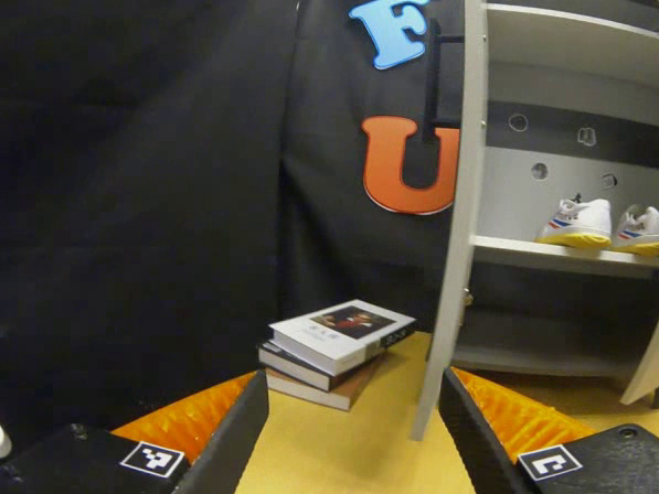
Order the spot at pixel (x=151, y=203) and the pale shoe cabinet @ (x=581, y=44) by distance to the camera: which is closest? pale shoe cabinet @ (x=581, y=44)
Order the spot at pixel (x=124, y=42) and the spot at pixel (x=598, y=226) by distance to the camera: which is closest? spot at pixel (x=598, y=226)
Order the spot at pixel (x=561, y=225) and the spot at pixel (x=534, y=53) by distance to the camera: which is closest? spot at pixel (x=561, y=225)
